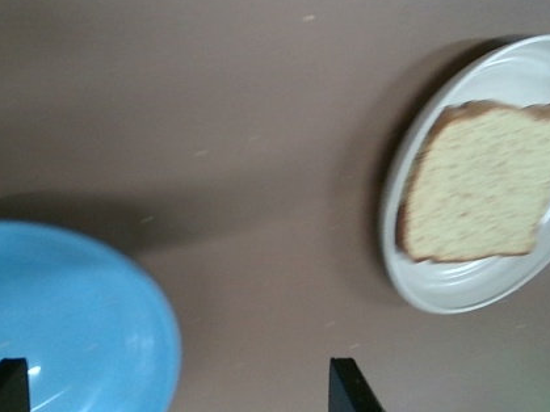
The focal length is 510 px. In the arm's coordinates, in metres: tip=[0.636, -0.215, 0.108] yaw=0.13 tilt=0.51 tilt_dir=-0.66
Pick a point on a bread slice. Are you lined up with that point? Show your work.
Bread slice: pixel (490, 160)
Where the gripper would land: (111, 211)
Gap right in the picture: about 0.241 m
Gap up in the picture: about -0.006 m (measured parallel to the ground, though from here the point appears above the landing spot)
Picture right, in the arm's axes = (cos(yaw), sin(yaw)) = (cos(0.13), sin(0.13)) = (0.992, 0.130)
Picture up, in the arm's axes = (-sin(yaw), cos(yaw)) = (-0.130, 0.992)
Move = gap right * picture right + gap up * picture up = 0.241 * (0.992, 0.130) + (-0.006) * (-0.130, 0.992) = (0.240, 0.025) m
Target = tip + move = (0.636, -0.215) + (0.240, 0.025) = (0.876, -0.190) m
Distance to move = sqrt(0.240^2 + 0.025^2) = 0.241 m
Lined up (within 0.02 m)? 0.241 >= 0.02, so no
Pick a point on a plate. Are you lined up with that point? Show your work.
Plate: pixel (545, 68)
Where the gripper would land: (111, 211)
Gap right in the picture: about 0.283 m
Gap up in the picture: about 0.048 m
Picture right, in the arm's axes = (cos(yaw), sin(yaw)) = (cos(0.13), sin(0.13)) = (0.992, 0.130)
Picture up, in the arm's axes = (-sin(yaw), cos(yaw)) = (-0.130, 0.992)
Move = gap right * picture right + gap up * picture up = 0.283 * (0.992, 0.130) + 0.048 * (-0.130, 0.992) = (0.274, 0.084) m
Target = tip + move = (0.636, -0.215) + (0.274, 0.084) = (0.910, -0.131) m
Distance to move = sqrt(0.274^2 + 0.084^2) = 0.287 m
Lined up (within 0.02 m)? 0.287 >= 0.02, so no
